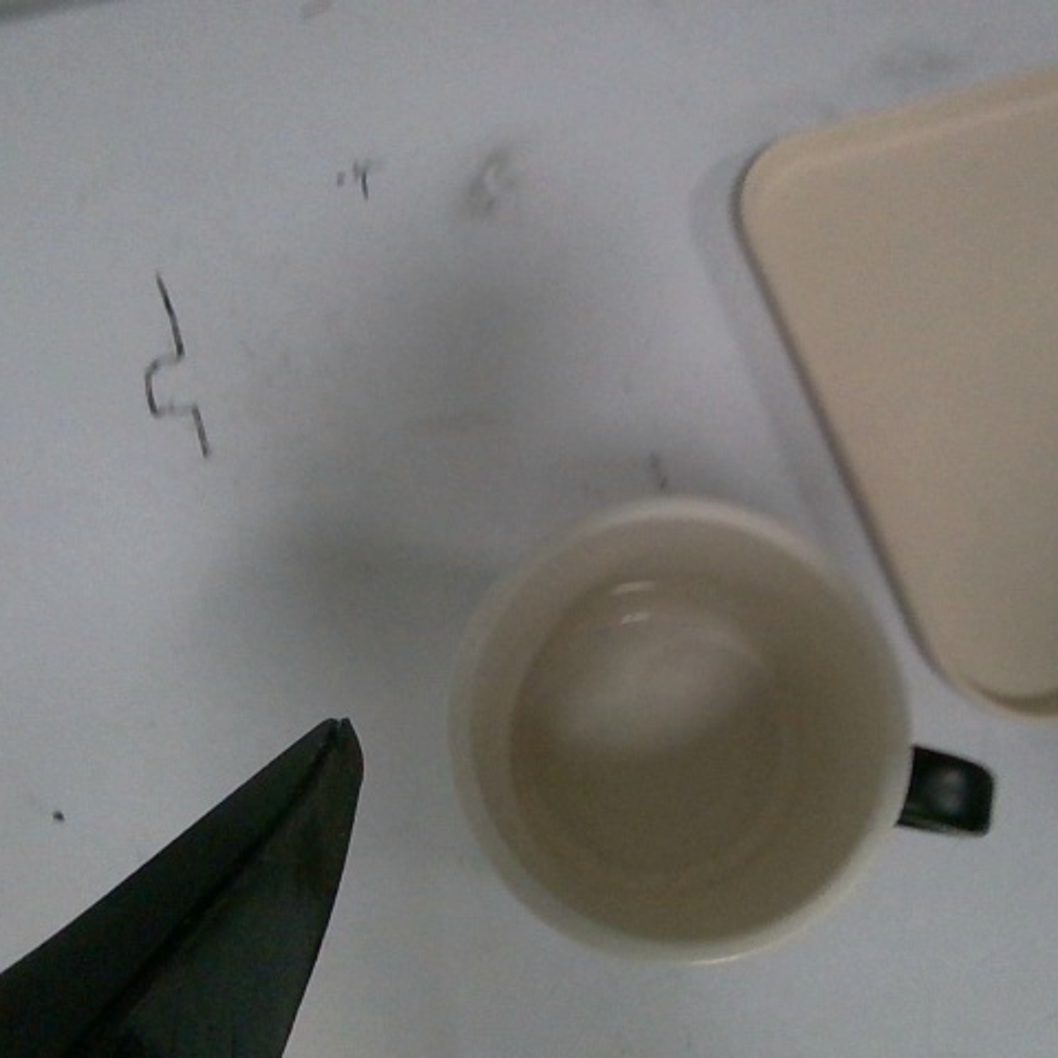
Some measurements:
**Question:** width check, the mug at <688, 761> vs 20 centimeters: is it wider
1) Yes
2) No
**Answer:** 2)

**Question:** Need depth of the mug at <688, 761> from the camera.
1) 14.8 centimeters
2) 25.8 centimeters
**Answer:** 2)

